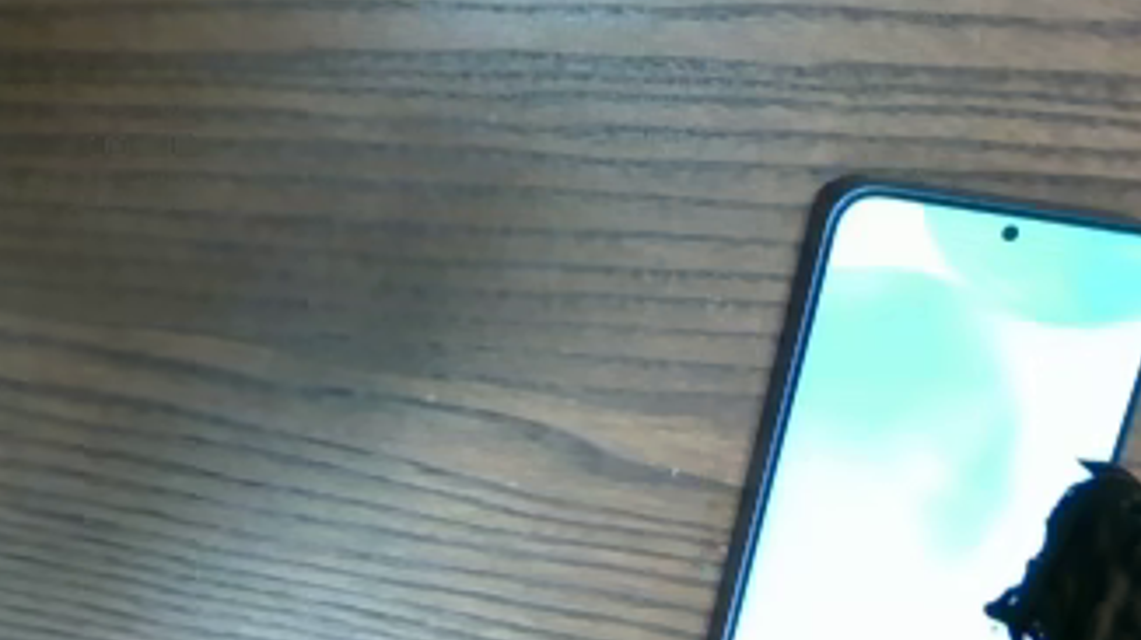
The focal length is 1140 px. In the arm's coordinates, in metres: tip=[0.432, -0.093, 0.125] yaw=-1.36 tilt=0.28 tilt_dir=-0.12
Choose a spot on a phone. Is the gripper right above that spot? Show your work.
Phone: pixel (974, 320)
Going straight down, the gripper lands at: (356, 214)
Offset right in the picture ≈ 0.124 m
Offset up in the picture ≈ -0.020 m
Picture right, in the arm's axes = (cos(yaw), sin(yaw)) = (cos(-1.36), sin(-1.36)) = (0.209, -0.978)
Picture up, in the arm's axes = (-sin(yaw), cos(yaw)) = (0.978, 0.209)
Move = offset right · picture right + offset up · picture up = 0.124 · (0.209, -0.978) + (-0.020) · (0.978, 0.209) = (0.006, -0.125) m
Target = tip + move = (0.432, -0.093) + (0.006, -0.125) = (0.438, -0.218) m
Length of the move = √(0.006² + (-0.125)²) = 0.125 m
Lined up (within 0.02 m)? 0.125 ≥ 0.02, so no
